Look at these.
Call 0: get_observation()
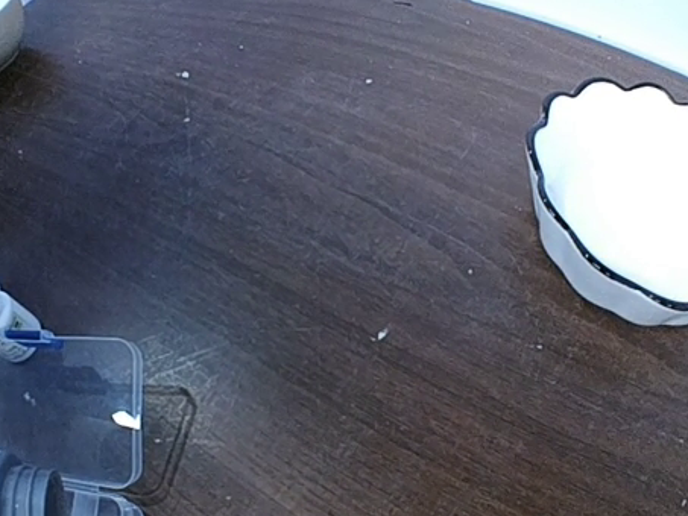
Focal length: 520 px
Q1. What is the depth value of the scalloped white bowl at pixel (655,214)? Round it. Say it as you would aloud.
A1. twenty-four centimetres

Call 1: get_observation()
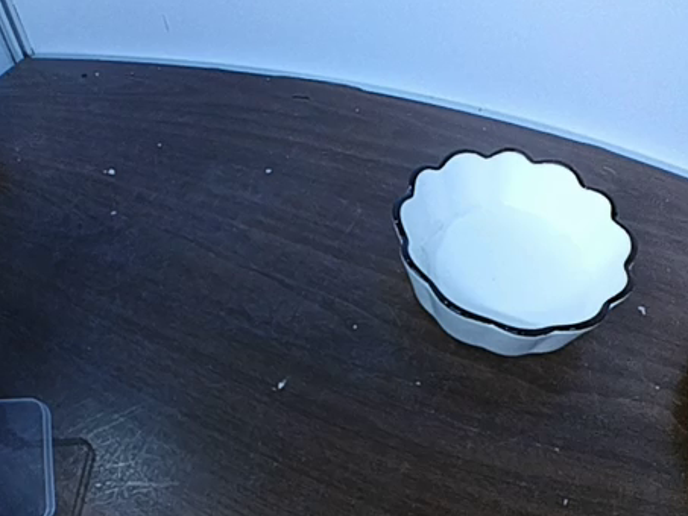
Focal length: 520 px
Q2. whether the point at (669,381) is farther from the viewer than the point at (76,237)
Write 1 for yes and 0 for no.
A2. 0

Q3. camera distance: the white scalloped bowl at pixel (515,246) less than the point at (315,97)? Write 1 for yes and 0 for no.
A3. 1

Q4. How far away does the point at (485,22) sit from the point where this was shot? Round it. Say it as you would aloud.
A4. thirty-nine centimetres

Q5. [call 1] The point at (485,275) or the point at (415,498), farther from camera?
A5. the point at (485,275)

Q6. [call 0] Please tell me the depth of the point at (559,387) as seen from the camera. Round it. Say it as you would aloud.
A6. twenty-one centimetres

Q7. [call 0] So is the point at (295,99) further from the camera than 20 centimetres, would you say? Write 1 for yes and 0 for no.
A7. 1

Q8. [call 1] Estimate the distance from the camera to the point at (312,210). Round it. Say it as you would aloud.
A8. thirty-five centimetres

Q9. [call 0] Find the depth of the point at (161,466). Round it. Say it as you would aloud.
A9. twenty-one centimetres

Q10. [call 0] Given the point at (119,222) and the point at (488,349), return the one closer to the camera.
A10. the point at (488,349)

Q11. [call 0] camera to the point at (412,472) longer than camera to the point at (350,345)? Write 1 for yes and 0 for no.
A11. 0

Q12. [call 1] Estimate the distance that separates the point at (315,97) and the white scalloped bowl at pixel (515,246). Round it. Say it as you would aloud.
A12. twenty-four centimetres

